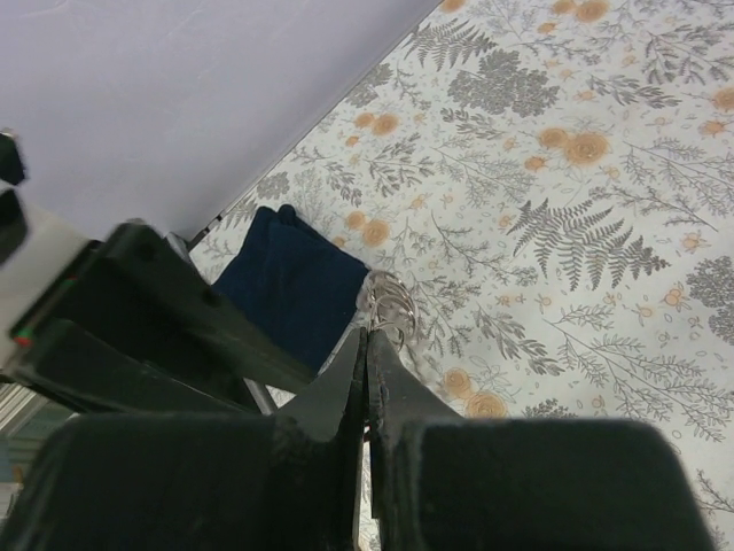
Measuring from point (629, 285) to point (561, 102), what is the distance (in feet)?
0.816

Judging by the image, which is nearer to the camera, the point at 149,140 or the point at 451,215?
the point at 451,215

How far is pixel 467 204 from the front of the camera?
54.1 centimetres

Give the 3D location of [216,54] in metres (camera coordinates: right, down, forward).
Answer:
(-0.223, -0.325, 0.640)

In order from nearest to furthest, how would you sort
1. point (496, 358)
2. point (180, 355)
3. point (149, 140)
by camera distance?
point (180, 355), point (496, 358), point (149, 140)

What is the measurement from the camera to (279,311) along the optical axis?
1.855 ft

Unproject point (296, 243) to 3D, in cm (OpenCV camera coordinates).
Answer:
(-9.4, -4.7, 57.0)

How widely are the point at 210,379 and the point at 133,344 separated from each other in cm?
4.8

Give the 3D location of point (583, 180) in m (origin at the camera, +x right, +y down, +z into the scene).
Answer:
(0.233, -0.110, 0.490)

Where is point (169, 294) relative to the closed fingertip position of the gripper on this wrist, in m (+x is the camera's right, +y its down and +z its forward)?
(-0.084, -0.013, 0.038)

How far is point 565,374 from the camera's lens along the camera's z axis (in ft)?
1.376

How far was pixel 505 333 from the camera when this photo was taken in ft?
1.507

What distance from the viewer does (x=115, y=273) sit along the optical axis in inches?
7.17

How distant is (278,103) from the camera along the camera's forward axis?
2.422 ft

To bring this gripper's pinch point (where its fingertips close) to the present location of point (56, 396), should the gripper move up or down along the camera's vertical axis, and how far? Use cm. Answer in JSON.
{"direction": "down", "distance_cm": 2.6}

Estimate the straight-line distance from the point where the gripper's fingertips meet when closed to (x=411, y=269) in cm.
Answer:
39.3

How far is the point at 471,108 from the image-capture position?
1.959 ft

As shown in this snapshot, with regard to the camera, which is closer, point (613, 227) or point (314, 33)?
point (613, 227)

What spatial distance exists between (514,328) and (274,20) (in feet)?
1.824

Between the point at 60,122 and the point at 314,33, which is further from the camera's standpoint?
the point at 314,33

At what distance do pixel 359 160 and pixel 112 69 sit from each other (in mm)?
345

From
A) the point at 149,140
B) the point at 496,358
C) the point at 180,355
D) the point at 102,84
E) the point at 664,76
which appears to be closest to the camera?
the point at 180,355

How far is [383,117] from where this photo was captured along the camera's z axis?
0.662m

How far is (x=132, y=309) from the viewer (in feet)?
0.623

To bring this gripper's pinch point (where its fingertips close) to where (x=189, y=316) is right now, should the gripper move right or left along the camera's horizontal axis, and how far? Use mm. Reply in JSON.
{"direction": "left", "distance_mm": 77}

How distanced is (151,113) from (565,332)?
619mm

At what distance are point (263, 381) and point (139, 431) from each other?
20.2cm
